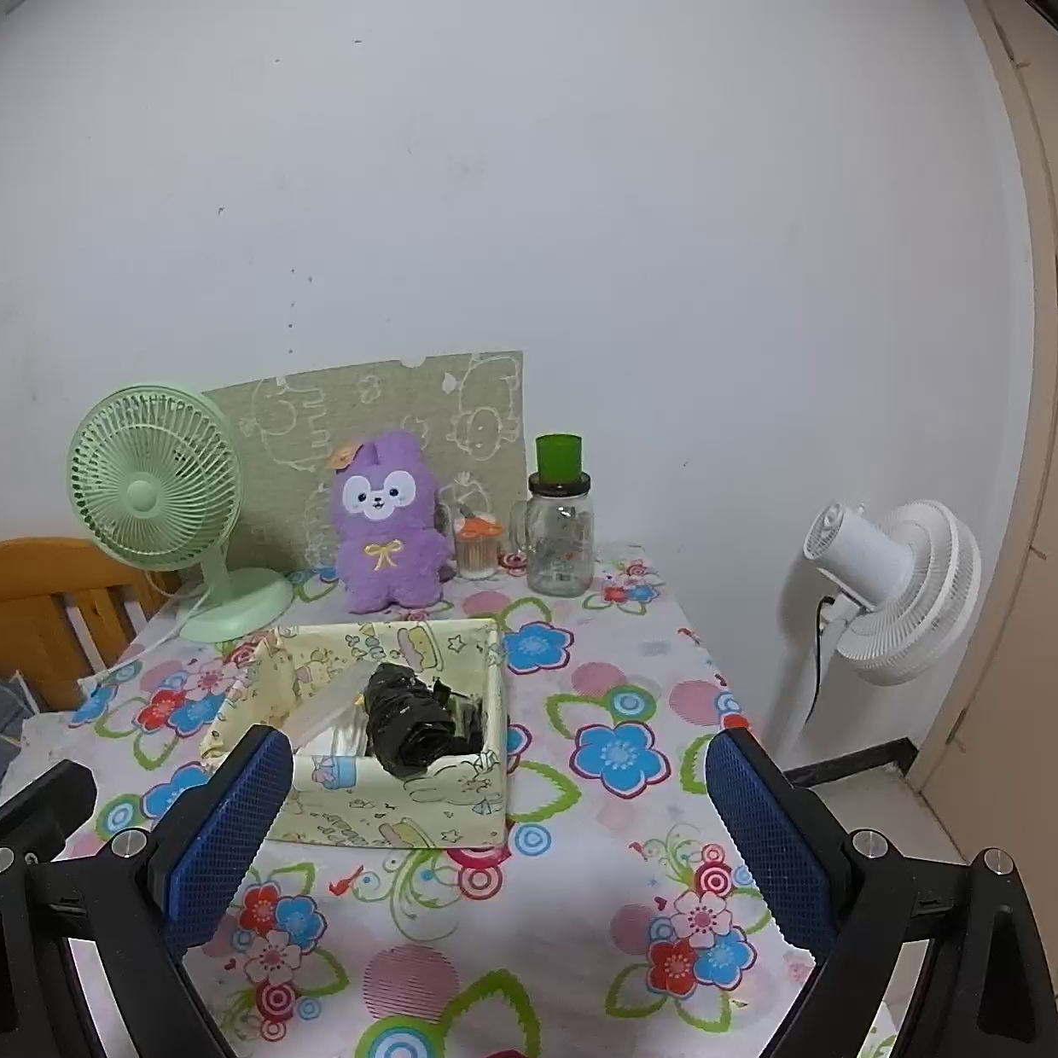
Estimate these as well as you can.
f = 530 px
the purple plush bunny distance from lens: 0.604 meters
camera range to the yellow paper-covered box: 0.299 meters
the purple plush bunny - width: 0.124 meters
